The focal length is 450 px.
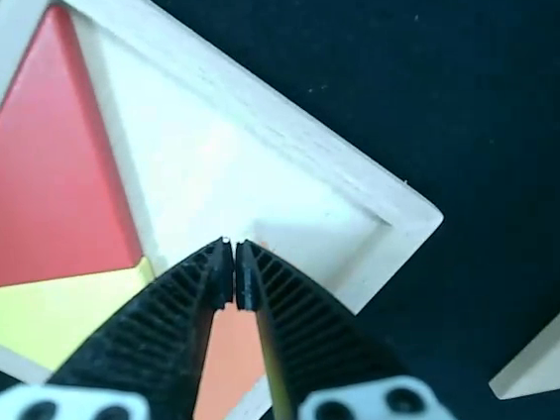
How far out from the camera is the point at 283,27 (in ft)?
0.376

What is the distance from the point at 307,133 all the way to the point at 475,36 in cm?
4.9

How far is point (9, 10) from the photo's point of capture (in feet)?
0.341

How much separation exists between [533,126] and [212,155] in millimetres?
90

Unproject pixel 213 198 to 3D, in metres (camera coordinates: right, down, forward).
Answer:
(-0.020, -0.003, 0.132)

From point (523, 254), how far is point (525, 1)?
73 millimetres

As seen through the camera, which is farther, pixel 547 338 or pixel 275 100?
pixel 547 338

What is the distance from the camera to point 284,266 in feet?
0.370

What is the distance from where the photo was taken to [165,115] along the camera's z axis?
12.2cm

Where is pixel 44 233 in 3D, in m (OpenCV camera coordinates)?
(-0.068, 0.007, 0.128)

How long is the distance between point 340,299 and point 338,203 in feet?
0.106

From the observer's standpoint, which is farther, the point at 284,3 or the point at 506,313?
the point at 506,313

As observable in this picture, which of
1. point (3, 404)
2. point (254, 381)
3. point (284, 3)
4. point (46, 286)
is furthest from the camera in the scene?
point (254, 381)

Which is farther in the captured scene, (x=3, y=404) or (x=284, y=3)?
(x=284, y=3)

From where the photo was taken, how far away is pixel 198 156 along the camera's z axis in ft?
0.415

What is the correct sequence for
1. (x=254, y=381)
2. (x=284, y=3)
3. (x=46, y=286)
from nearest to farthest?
(x=284, y=3)
(x=46, y=286)
(x=254, y=381)

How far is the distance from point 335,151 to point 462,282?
0.063m

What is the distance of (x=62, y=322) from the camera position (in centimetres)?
14.2

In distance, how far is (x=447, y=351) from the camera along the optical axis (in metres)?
0.157

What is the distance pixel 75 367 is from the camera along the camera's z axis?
0.274 ft

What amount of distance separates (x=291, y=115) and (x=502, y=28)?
0.190ft

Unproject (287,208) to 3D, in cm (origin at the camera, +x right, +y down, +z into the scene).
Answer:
(0.2, 0.0, 13.4)

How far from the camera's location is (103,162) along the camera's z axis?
121 mm
